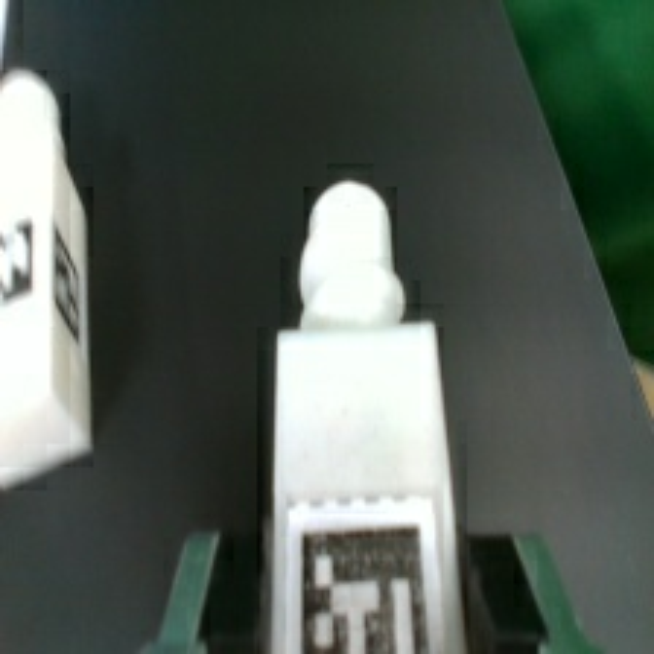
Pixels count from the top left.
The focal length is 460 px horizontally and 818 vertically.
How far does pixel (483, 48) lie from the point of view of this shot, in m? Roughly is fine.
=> 0.23m
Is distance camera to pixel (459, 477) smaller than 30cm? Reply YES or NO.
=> YES
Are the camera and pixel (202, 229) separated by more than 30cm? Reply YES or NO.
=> NO
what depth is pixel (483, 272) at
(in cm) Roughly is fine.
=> 19cm
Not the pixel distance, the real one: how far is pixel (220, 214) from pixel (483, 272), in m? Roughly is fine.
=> 0.11m
